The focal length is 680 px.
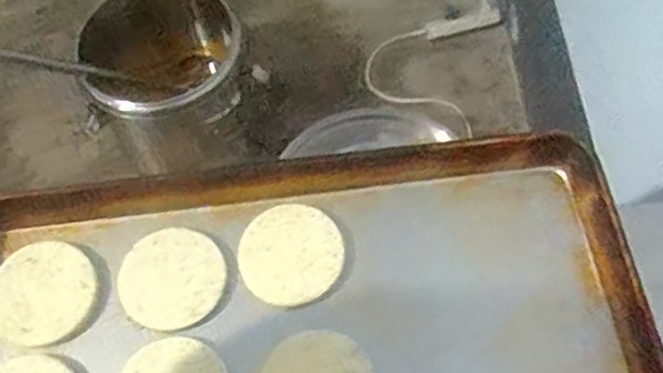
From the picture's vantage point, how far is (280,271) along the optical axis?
2.094ft

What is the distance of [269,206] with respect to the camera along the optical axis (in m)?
0.671

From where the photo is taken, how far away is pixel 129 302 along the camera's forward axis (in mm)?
634

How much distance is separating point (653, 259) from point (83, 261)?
1.802ft

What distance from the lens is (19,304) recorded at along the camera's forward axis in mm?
625

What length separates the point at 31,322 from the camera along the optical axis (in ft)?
2.036

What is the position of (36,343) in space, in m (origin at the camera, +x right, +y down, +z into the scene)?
(-0.265, 0.141, 0.615)

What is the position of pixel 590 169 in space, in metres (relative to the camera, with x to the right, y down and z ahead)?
(0.242, -0.016, 0.638)

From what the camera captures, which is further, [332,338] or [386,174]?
[386,174]

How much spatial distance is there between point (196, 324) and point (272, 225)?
0.116 m

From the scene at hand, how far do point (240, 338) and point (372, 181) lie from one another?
0.196m

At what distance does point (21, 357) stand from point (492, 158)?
46.9 centimetres

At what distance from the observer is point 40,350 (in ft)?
2.014

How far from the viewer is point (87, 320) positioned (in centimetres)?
62.9

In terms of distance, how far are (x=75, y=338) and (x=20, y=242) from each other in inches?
4.20

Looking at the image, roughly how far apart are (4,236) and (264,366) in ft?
0.896

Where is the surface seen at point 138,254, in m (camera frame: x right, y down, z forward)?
(-0.184, 0.064, 0.649)

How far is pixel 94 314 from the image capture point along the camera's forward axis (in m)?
0.631

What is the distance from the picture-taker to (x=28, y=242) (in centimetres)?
64.7
